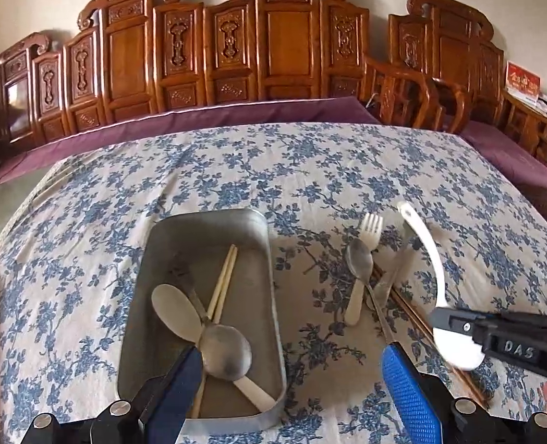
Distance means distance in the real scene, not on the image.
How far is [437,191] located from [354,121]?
61.4 centimetres

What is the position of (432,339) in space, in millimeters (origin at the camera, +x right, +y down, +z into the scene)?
(154, 109, 239)

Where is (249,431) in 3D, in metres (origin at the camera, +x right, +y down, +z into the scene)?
(-0.021, 0.151, 0.176)

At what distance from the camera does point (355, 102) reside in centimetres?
115.2

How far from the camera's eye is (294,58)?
1.134 meters

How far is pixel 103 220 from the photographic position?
0.402 metres

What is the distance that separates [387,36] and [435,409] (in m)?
1.471

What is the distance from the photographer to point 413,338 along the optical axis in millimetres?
243

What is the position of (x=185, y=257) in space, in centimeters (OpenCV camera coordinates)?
(-10.2, 3.8, 32.7)

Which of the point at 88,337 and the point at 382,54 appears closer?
the point at 88,337

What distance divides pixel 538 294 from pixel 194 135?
697 mm

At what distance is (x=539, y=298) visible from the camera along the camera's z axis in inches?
10.41

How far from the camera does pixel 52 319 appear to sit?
263mm

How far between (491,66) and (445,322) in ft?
5.418

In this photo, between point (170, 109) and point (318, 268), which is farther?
point (170, 109)

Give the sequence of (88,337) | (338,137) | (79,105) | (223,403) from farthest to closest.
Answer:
(79,105)
(338,137)
(88,337)
(223,403)

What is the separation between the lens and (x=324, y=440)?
17.6cm

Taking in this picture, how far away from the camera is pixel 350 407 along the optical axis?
19.6 cm

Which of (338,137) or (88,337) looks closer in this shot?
(88,337)

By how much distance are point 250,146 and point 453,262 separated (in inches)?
16.05

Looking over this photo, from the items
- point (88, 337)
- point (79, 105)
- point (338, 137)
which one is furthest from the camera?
point (79, 105)

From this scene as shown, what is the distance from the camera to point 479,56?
3.557 ft

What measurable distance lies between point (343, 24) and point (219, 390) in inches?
54.16
